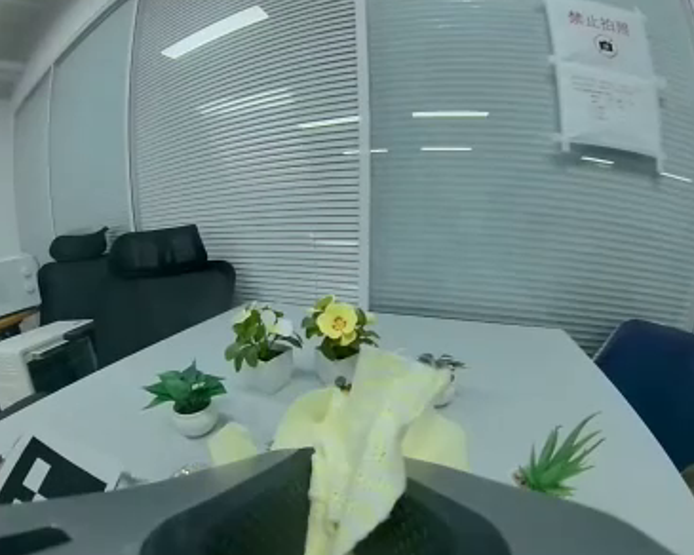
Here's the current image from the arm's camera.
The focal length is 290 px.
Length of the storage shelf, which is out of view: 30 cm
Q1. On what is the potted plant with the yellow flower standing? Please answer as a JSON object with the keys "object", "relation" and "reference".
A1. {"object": "potted plant with yellow flower", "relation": "on", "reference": "table"}

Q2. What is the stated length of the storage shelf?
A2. 30 cm

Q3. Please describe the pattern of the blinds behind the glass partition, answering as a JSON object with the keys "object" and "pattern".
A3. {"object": "blinds", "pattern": "horizontal stripes"}

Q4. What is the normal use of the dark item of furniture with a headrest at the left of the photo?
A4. Sitting on

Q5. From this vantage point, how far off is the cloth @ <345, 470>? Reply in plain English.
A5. The range from the camera to the cloth @ <345, 470> is 9.0 cm.

